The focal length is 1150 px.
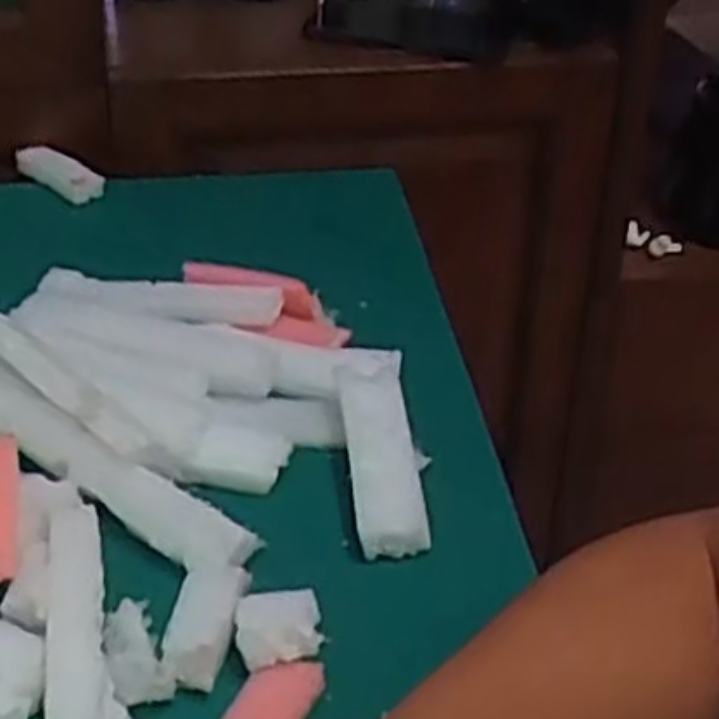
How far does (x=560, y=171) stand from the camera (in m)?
0.957

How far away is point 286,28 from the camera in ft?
2.834

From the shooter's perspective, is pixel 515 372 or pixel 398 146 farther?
pixel 515 372

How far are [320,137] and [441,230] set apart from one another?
14.8cm

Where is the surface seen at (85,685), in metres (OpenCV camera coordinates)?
(-0.102, 0.121, 0.433)

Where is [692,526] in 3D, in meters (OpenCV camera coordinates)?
(0.127, 0.064, 0.452)

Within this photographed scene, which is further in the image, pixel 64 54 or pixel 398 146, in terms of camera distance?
pixel 398 146

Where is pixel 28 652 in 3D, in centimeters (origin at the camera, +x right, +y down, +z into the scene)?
(-12.7, 11.2, 44.6)

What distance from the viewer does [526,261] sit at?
102.0 centimetres

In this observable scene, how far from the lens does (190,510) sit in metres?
0.510

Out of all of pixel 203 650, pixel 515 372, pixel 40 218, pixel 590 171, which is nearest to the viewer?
pixel 203 650

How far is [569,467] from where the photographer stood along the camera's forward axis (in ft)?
3.703

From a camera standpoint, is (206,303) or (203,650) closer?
(203,650)

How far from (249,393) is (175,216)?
0.247 m

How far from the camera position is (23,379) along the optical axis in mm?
542

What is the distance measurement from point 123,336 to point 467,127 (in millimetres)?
375

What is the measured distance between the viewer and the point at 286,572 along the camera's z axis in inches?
20.30

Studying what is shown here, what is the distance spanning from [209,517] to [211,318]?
0.156 meters

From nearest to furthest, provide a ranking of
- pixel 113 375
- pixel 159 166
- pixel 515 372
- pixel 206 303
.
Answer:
pixel 113 375 < pixel 206 303 < pixel 159 166 < pixel 515 372

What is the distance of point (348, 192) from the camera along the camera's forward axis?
790 millimetres

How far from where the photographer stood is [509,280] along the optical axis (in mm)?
1021

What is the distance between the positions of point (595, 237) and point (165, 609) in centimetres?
65.4

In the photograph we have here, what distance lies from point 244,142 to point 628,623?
56.1 cm
